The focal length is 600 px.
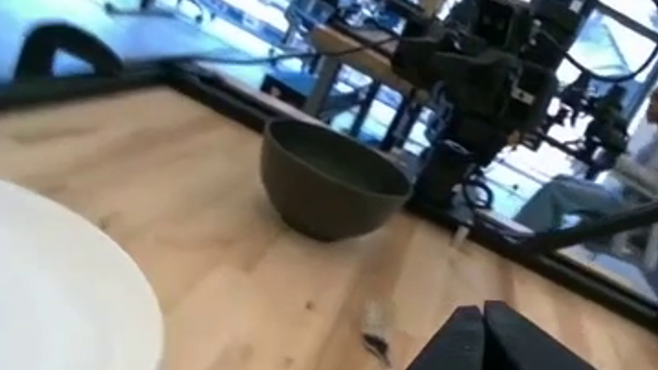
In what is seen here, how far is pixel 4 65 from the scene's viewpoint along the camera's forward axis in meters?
2.730

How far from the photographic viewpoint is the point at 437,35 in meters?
0.600

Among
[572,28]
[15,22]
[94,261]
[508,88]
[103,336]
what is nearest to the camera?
[103,336]

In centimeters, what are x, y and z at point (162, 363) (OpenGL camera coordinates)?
(-8.8, -9.7, -33.1)

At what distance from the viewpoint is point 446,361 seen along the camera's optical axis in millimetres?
77

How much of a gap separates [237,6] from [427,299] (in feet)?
12.663

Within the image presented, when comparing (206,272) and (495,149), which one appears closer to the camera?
(206,272)

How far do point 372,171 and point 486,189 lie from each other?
209 millimetres

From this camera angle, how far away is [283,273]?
47.1cm

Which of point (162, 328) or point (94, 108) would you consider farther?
point (94, 108)

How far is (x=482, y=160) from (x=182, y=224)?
0.381 m

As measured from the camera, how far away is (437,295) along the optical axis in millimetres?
549

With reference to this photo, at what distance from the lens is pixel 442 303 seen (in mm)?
540

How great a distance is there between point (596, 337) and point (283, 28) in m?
3.667

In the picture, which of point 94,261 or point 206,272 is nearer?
point 94,261

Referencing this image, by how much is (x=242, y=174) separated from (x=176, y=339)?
284 millimetres

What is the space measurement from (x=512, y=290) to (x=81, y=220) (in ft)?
1.455

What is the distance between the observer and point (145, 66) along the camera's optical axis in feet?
2.418

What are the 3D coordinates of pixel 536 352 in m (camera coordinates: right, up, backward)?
(0.029, -0.023, -0.078)

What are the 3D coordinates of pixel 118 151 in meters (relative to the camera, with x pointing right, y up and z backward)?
(-0.178, 0.028, -0.549)

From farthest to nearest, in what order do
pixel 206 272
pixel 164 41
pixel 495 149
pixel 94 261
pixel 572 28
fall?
pixel 164 41, pixel 495 149, pixel 572 28, pixel 206 272, pixel 94 261

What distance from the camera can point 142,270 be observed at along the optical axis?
403mm

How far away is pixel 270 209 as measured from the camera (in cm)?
56.8
